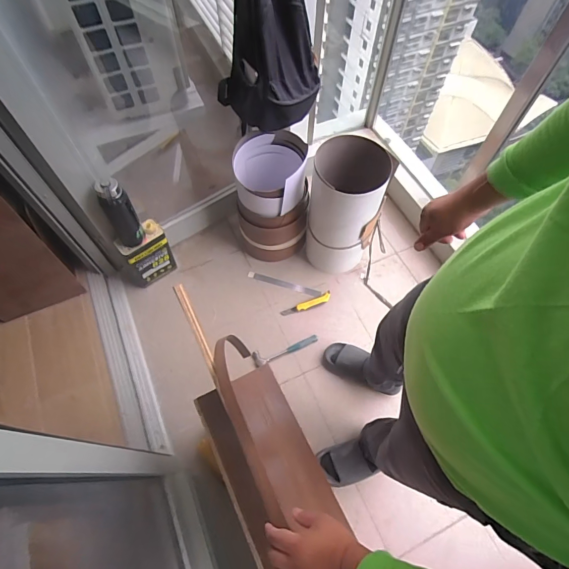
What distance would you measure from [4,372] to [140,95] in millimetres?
1097

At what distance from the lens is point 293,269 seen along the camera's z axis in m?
1.481

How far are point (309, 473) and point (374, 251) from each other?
940 millimetres

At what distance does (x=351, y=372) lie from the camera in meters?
1.267

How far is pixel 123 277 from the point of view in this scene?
142.6 cm

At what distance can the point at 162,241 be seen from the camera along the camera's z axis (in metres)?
1.301

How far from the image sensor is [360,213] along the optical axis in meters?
1.145

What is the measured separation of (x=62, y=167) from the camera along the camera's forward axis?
976 mm

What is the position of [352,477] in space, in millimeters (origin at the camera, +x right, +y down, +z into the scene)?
(212, 601, 1106)

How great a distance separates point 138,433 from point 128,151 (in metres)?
1.141

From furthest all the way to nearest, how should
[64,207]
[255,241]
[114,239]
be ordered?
[255,241] > [114,239] > [64,207]

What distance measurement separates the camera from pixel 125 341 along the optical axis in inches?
50.27

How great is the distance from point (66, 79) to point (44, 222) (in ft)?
3.278

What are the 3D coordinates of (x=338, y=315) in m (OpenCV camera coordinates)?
(0.209, 0.119, 1.385)

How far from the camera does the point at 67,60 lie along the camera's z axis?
5.396 feet

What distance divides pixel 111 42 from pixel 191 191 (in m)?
0.659

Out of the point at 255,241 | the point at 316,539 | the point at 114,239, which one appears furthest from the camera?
the point at 255,241

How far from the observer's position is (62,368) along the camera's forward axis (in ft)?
3.921

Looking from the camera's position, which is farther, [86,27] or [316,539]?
[86,27]

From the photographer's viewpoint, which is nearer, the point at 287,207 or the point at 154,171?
the point at 287,207

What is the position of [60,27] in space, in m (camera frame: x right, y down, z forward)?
(-1.002, -1.151, 1.593)

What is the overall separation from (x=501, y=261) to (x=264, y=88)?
0.934 metres
